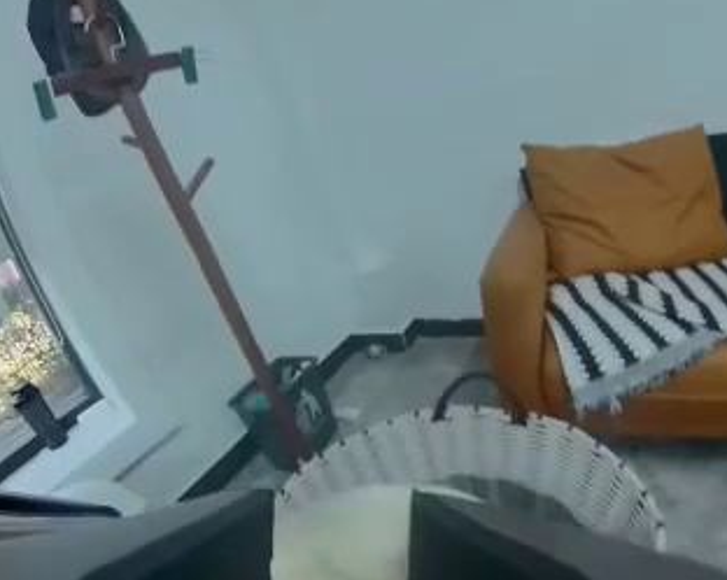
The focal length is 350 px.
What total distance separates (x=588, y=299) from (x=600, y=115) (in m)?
0.600

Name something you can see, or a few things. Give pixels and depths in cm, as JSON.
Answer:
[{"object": "round white woven basket", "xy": [518, 460], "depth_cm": 44.3}]

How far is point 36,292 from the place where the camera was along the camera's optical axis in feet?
2.563

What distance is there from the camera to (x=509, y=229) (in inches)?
33.61

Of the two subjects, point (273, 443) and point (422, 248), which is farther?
point (422, 248)

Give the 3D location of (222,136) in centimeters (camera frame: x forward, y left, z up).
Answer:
(110.2, 46.7, 52.9)

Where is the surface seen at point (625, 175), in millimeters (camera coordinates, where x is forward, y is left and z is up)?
(725, -616, 278)

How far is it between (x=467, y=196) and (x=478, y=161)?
124mm

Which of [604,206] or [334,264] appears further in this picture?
[334,264]

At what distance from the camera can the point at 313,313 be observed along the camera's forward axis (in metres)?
1.401

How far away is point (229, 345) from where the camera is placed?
106.7 cm

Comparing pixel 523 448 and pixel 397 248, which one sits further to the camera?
pixel 397 248

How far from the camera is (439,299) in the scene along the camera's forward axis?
1411 millimetres

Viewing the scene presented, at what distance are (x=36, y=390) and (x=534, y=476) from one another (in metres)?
1.197

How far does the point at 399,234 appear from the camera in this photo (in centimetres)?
135.9

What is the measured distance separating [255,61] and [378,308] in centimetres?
113.7

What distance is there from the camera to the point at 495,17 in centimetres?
89.2

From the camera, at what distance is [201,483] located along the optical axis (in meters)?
0.910
